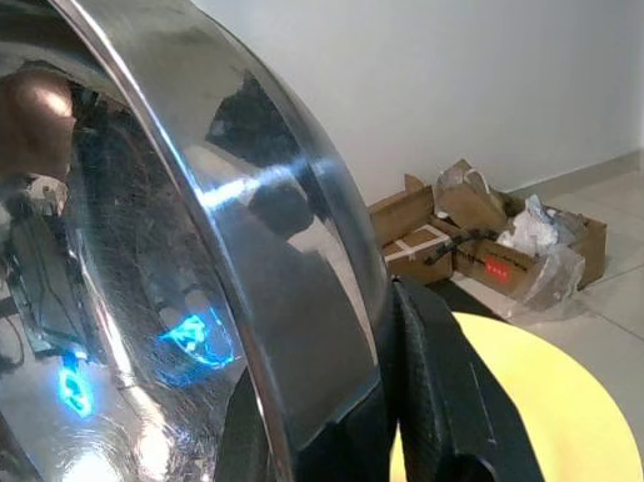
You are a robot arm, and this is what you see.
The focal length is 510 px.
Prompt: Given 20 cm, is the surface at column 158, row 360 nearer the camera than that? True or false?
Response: True.

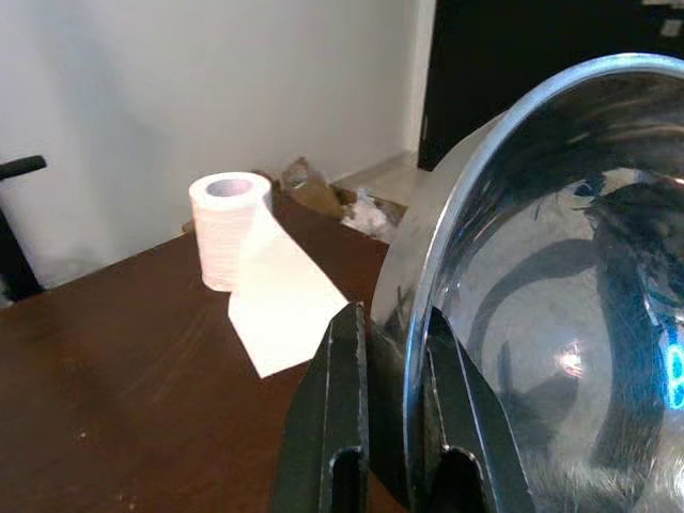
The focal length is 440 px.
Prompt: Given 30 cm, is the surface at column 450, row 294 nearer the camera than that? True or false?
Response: True.

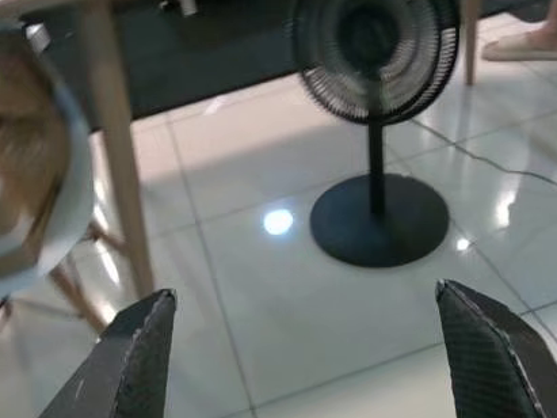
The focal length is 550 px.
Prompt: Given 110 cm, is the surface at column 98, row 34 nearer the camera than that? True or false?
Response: True.

